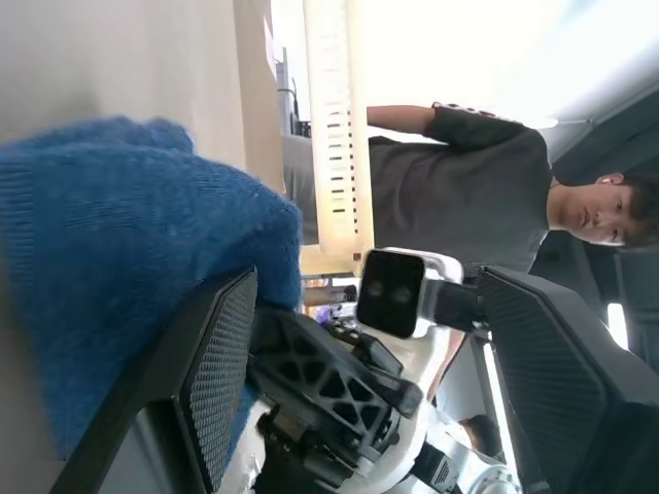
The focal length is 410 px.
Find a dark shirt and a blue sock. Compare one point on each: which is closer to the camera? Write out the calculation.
Dark shirt: pixel (462, 185), depth ≈ 95.2 cm
Blue sock: pixel (113, 257), depth ≈ 7.8 cm
Compare the depths: 7.8 < 95.2
Answer: blue sock
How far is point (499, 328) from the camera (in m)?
0.093
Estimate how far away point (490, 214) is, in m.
0.961
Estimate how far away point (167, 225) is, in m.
0.083
